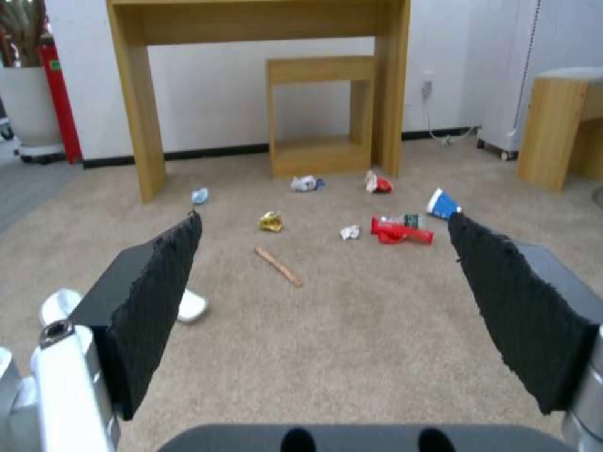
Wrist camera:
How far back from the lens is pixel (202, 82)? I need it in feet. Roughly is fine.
6
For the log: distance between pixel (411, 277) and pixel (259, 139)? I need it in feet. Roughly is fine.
5
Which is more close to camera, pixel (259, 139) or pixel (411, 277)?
pixel (411, 277)
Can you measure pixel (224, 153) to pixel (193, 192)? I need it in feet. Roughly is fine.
2
